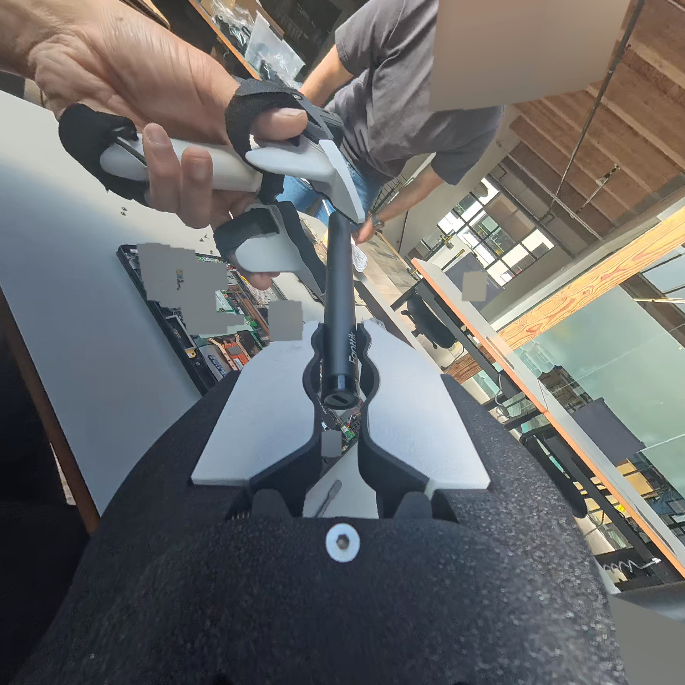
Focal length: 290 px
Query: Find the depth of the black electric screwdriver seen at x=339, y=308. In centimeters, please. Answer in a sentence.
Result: Seen from the camera, the black electric screwdriver seen at x=339, y=308 lies at a depth of 14.5cm.
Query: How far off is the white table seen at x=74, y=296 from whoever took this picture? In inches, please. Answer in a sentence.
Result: Looking through the camera, the white table seen at x=74, y=296 is about 10.1in away.
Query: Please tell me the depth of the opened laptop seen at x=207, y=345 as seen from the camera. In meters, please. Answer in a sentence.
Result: The opened laptop seen at x=207, y=345 appears at a camera distance of 0.303m.
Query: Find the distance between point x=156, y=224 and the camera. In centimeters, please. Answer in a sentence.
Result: In this image, the depth of point x=156, y=224 is roughly 38.7cm.
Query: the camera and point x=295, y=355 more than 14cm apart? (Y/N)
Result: N.
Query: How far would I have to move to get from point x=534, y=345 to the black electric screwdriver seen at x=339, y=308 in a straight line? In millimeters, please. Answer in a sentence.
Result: The segment joining point x=534, y=345 and the black electric screwdriver seen at x=339, y=308 has a length of 4539mm.
